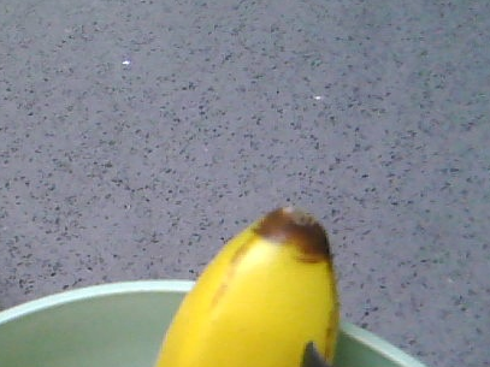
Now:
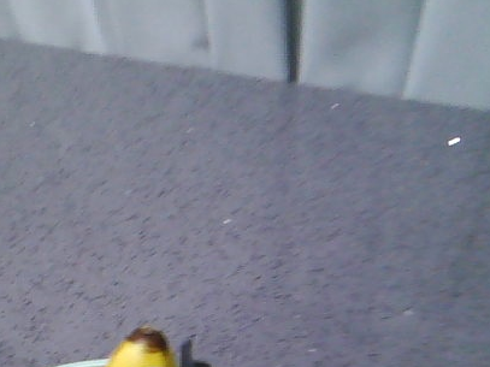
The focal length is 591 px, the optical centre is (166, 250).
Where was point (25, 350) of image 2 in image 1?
[47, 250]
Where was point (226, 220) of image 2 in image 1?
[318, 97]
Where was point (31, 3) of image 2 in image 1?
out of view
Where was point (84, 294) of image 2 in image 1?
[126, 182]
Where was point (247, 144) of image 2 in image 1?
[345, 0]
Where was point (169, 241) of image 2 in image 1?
[239, 119]
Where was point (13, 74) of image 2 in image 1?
out of view
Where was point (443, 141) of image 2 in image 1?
out of view
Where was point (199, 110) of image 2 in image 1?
out of view
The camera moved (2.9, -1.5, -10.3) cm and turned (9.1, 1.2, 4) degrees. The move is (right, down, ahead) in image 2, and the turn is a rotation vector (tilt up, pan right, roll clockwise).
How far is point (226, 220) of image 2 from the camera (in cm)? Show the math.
Same point in image 1: (318, 97)
Lens distortion: small
Without the rotation = (318, 97) rotated by (-9.1, -1.2, -4) degrees = (293, 185)
Shift in x = 293 - 226 = 67 px
Pixels from centre = 293 - 166 = 127 px
Depth = (focal length * move right - pixels from centre * move ahead) / shift = (591 * 2.9 - 127 * (-10.3)) / 67 = (1713.9 - (-1308.1)) / 67 = 3022 / 67 = 45.1 cm
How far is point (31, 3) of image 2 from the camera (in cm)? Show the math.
Same point in image 1: out of view, so can't triangulate
Depth ≈ 68.4 cm
